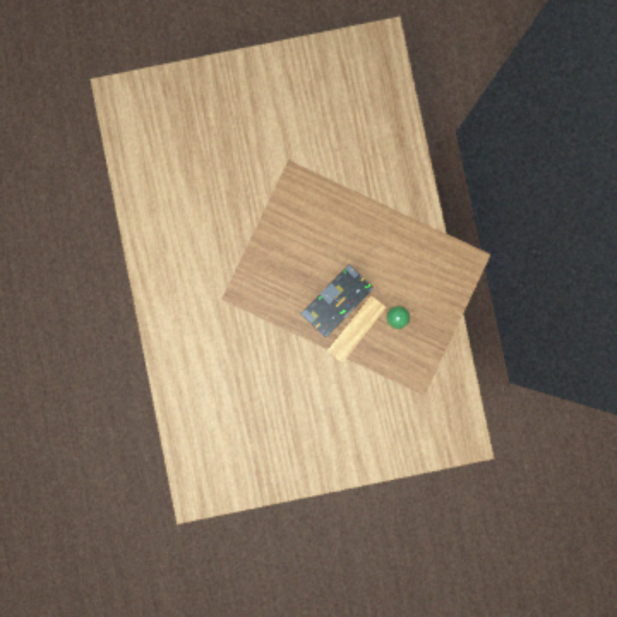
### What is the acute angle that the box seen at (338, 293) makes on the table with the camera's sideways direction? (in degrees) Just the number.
46

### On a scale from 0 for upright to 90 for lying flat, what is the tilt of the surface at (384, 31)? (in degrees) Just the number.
90

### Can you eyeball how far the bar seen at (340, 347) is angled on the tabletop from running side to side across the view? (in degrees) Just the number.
51

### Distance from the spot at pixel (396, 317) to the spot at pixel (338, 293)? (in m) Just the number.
0.105

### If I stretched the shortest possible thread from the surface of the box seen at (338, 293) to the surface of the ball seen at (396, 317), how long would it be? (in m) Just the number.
0.044

